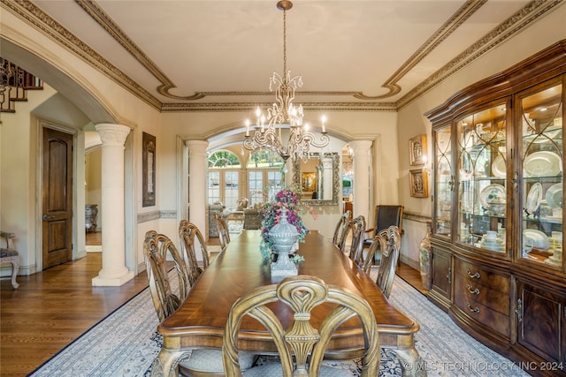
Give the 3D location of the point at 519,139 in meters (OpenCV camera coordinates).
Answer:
(1.74, -0.36, 2.24)

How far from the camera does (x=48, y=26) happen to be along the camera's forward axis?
9.17 ft

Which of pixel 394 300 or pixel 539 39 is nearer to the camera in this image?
pixel 539 39

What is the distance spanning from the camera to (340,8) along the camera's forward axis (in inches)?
102

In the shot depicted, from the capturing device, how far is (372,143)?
5621 millimetres

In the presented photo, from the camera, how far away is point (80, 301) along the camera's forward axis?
3498mm

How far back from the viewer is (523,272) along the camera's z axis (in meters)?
2.16

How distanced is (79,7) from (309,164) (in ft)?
20.1

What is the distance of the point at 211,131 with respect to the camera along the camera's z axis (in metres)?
5.54

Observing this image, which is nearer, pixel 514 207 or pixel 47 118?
pixel 514 207

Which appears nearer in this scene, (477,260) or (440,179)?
(477,260)

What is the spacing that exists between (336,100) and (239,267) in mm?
4090

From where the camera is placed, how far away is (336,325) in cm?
95

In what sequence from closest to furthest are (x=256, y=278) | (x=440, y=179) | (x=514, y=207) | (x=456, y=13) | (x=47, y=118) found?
(x=256, y=278) < (x=514, y=207) < (x=456, y=13) < (x=440, y=179) < (x=47, y=118)

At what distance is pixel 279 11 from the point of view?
8.71ft

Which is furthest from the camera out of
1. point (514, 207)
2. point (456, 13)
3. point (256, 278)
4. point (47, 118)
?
point (47, 118)

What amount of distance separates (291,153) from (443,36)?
6.46 feet

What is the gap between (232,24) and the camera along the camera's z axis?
2.87 meters

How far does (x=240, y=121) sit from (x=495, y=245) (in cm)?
431

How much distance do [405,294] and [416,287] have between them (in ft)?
1.21

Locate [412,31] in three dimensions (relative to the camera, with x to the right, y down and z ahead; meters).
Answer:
(1.28, -1.56, 3.03)

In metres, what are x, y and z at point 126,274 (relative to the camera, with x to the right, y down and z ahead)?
(-2.17, 1.19, 4.25)

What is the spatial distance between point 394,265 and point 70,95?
3.94 m
